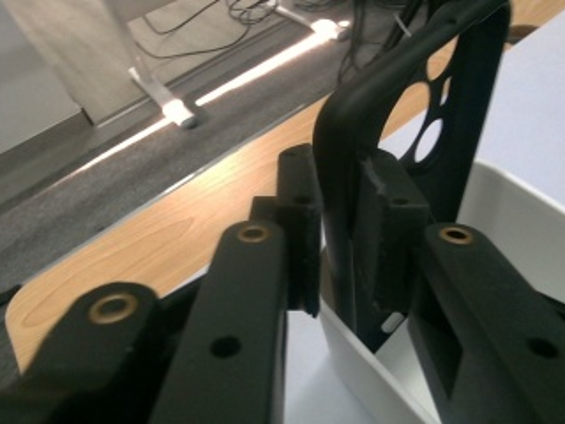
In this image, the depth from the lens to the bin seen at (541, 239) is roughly 0.151 m.
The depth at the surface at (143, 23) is 2.009 m.
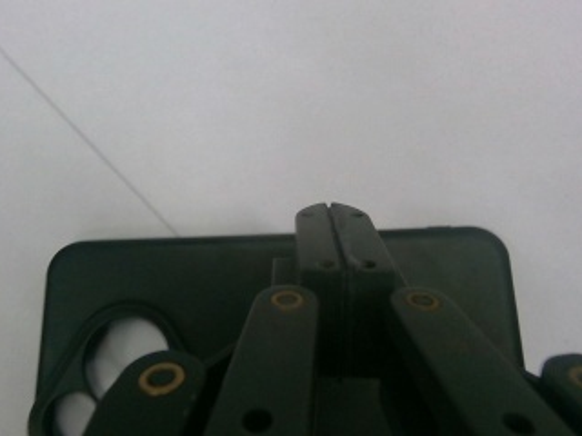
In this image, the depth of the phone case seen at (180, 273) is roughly 0.139 m.
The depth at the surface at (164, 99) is 0.163 m.
